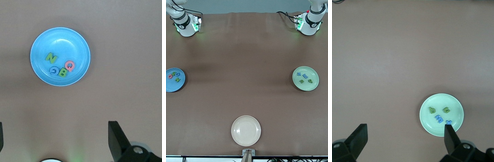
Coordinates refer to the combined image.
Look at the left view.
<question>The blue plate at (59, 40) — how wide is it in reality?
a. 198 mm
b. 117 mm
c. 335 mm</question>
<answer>a</answer>
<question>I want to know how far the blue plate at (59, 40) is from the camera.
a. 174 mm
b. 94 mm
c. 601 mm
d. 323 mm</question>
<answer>c</answer>
